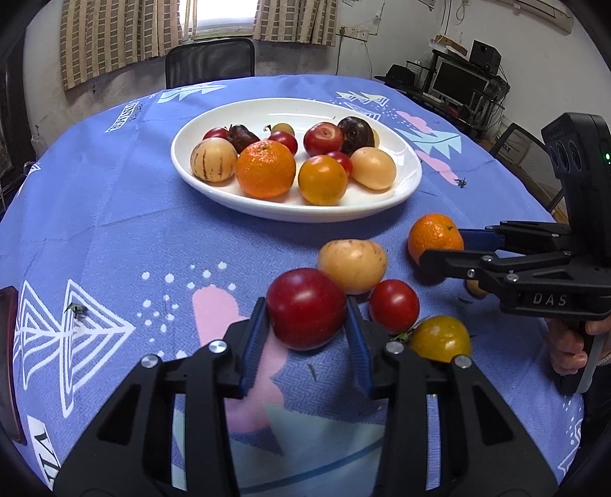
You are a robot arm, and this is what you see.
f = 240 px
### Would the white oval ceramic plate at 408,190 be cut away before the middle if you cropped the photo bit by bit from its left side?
No

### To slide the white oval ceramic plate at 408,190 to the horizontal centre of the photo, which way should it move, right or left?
Left

